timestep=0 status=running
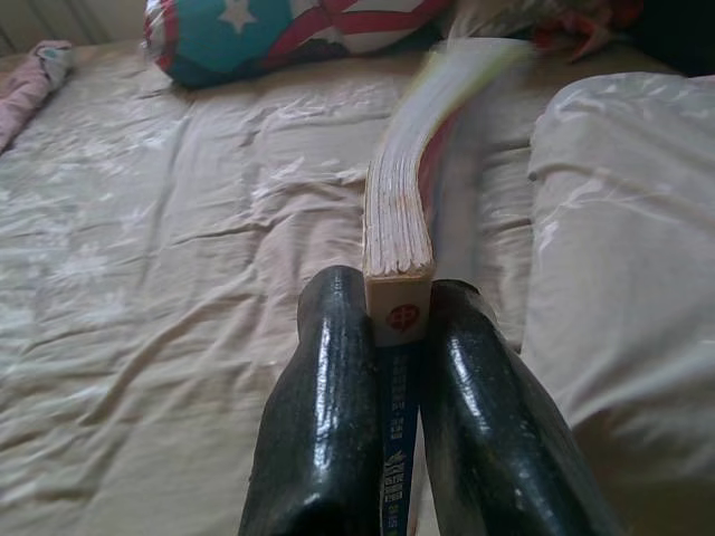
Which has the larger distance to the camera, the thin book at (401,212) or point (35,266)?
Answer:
Point (35,266).
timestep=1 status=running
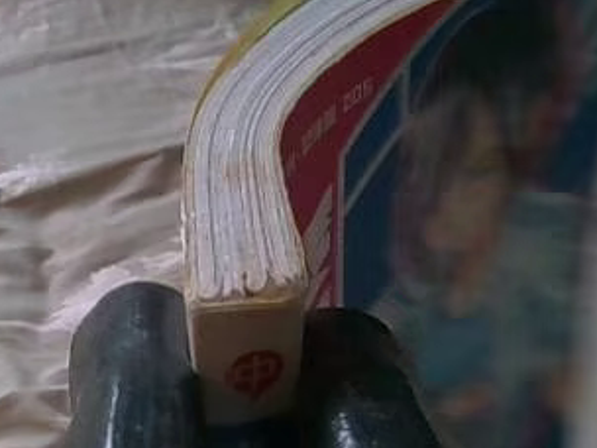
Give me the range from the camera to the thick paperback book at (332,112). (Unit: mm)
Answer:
103 millimeters.
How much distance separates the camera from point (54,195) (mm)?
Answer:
566 millimeters.
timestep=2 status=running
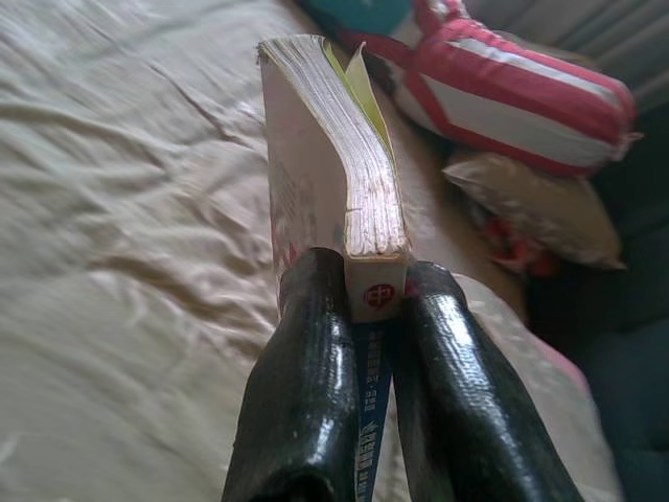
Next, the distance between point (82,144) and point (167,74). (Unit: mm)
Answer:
186 millimeters.
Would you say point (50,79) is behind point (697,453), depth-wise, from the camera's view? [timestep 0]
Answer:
Yes.
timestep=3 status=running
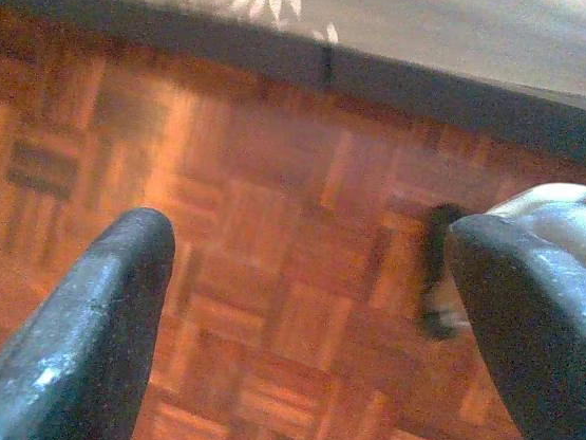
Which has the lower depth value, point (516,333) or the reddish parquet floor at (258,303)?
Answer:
Point (516,333).
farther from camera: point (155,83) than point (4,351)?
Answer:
Yes.
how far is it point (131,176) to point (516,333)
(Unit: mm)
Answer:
691 millimeters.
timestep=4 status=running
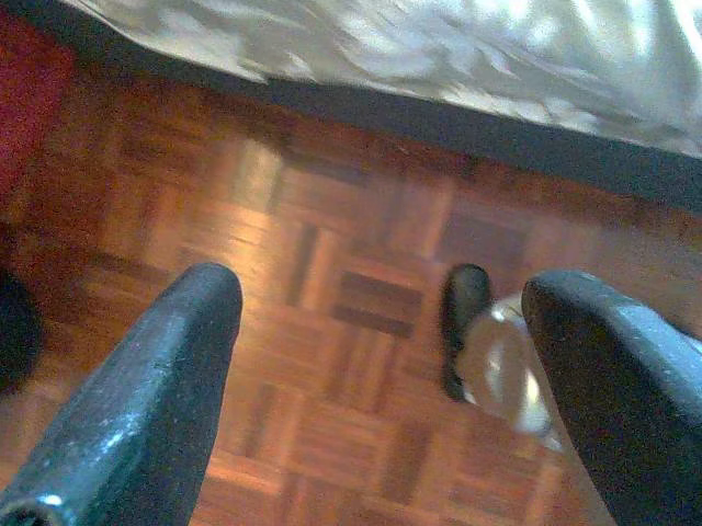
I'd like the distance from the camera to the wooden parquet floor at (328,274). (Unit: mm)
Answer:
671 millimeters.
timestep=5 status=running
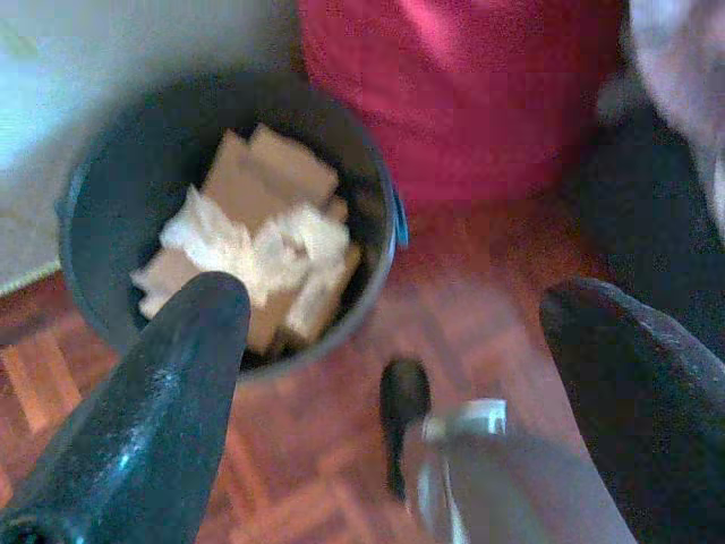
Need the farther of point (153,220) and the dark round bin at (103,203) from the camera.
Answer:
Point (153,220).
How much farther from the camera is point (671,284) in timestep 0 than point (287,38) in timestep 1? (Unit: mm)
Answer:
225 millimeters.
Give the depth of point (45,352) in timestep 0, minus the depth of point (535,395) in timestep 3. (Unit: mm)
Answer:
423 millimeters.
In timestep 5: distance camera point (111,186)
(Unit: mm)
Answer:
432 millimeters.
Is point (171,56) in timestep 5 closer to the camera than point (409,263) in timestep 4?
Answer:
Yes.
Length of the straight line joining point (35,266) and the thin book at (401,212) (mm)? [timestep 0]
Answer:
693 millimeters.
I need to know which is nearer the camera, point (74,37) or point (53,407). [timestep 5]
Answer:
Point (74,37).
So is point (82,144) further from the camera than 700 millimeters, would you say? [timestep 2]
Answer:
No.
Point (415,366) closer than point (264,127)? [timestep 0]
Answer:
Yes.
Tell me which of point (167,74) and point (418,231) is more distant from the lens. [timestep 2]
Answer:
Point (418,231).
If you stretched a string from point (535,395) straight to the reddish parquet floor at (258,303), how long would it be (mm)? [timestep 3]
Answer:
630 millimeters.
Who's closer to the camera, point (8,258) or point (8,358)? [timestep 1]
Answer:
Point (8,358).
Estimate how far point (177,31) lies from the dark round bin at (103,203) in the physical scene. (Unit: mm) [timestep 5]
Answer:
174 millimeters.
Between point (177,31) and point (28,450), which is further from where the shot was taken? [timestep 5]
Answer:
Point (28,450).
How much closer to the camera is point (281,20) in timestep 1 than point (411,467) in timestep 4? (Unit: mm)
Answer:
576 millimeters.
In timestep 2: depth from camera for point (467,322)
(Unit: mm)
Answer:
68 millimeters.
